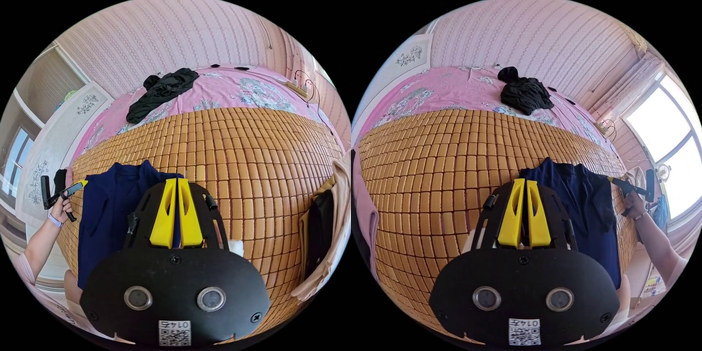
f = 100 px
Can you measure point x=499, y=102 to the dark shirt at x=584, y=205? 0.509 meters
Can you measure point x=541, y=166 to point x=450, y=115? 0.329 meters
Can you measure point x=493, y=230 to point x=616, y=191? 0.688 meters
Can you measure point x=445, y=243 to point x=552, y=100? 0.999 meters
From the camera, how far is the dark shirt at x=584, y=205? 0.278 meters
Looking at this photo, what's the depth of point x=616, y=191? 0.476 meters
